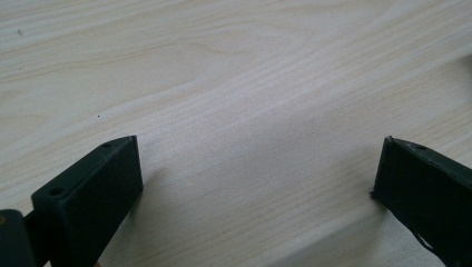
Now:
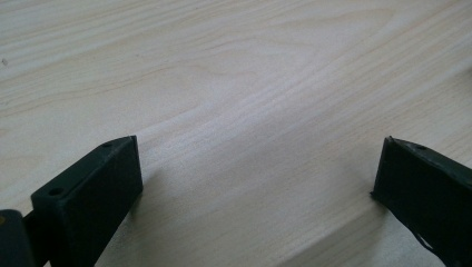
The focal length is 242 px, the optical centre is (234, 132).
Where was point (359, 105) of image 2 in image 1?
[347, 86]
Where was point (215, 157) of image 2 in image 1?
[206, 125]
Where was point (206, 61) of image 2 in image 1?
[206, 40]
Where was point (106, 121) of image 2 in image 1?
[108, 89]
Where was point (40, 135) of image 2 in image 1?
[48, 97]
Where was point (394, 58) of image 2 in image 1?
[387, 45]
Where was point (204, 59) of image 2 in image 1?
[204, 38]
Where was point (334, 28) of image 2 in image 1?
[331, 15]
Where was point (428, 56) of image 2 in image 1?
[420, 44]
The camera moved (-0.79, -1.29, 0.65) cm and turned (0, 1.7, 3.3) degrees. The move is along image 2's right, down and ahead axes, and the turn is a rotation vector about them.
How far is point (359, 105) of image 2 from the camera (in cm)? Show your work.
Same point in image 1: (347, 86)
Lens distortion: small
Without the rotation = (347, 86) rotated by (0, -1.7, -3.3) degrees = (336, 80)
Disparity in y = 80 - 105 = -25 px
Pixels from centre = 80 - 132 = -52 px
Depth = (focal length · move down - pixels from centre · move ahead) / disparity = (242 · (-1.29) - (-52) · 0.65) / (-25) = (-312.18 - (-33.8)) / (-25) = -278.38 / (-25) = 11.1 cm
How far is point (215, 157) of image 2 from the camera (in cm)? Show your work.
Same point in image 1: (206, 125)
Lens distortion: small
Without the rotation = (206, 125) rotated by (0, -1.7, -3.3) degrees = (198, 127)
Disparity in y = 127 - 157 = -30 px
Pixels from centre = 127 - 132 = -5 px
Depth = (focal length · move down - pixels from centre · move ahead) / disparity = (242 · (-1.29) - (-5) · 0.65) / (-30) = (-312.18 - (-3.25)) / (-30) = -308.93 / (-30) = 10.3 cm
